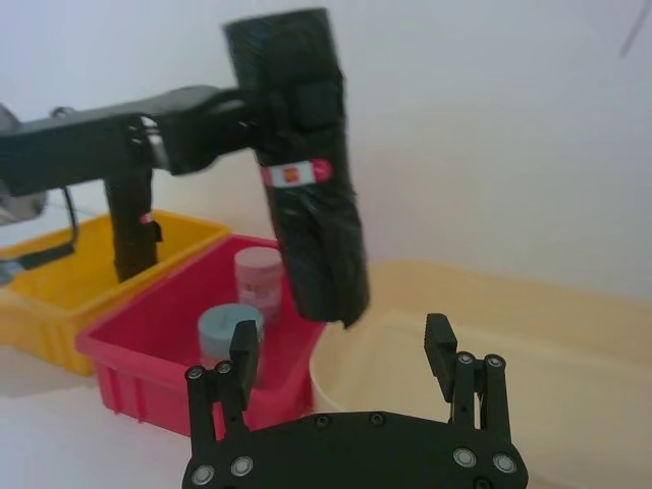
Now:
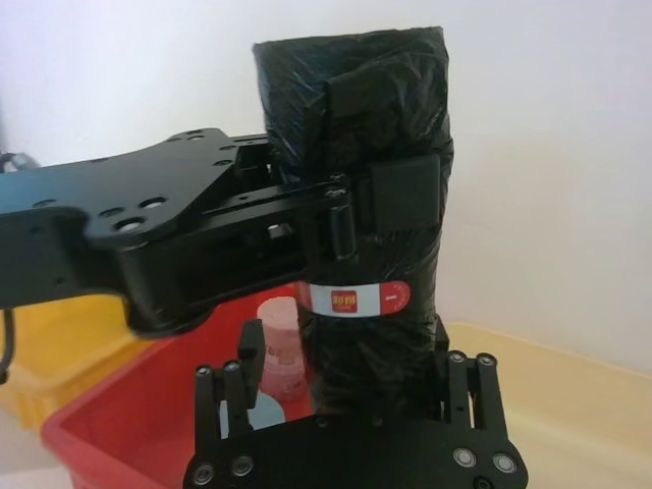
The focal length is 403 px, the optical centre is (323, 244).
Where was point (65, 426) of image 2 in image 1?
[94, 336]
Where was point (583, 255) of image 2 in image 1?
[492, 196]
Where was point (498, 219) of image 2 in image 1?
[427, 174]
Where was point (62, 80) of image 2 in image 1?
[36, 80]
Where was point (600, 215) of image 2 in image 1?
[501, 163]
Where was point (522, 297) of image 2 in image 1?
[451, 238]
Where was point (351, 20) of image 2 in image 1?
hidden
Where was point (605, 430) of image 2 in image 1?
[517, 332]
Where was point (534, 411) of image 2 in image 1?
[464, 324]
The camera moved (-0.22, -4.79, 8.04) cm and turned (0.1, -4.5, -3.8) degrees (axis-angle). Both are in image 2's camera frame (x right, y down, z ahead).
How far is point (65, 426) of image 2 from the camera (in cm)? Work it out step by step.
Same point in image 1: (94, 336)
Lens distortion: small
Without the rotation = (94, 336) rotated by (-0.1, 4.5, 3.8) degrees = (129, 319)
Parallax in y = 319 - 426 = -107 px
Pixels from centre = 319 - 244 = 75 px
Depth = (focal length · move down - pixels from centre · move ahead) / parallax = (403 · (-4.79) - 75 · 8.04) / (-107) = (-1930.37 - 603) / (-107) = -2533.37 / (-107) = 23.7 cm
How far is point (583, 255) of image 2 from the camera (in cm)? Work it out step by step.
Same point in image 1: (492, 196)
Lens distortion: small
Without the rotation = (492, 196) rotated by (-0.1, 4.5, 3.8) degrees = (533, 208)
Parallax in x = 533 - 583 = -50 px
Pixels from centre = 533 - 323 = 210 px
Depth = (focal length · move right - pixels from centre · move ahead) / parallax = (403 · (-0.22) - 210 · 8.04) / (-50) = (-88.66 - 1688.4) / (-50) = -1777.06 / (-50) = 35.5 cm
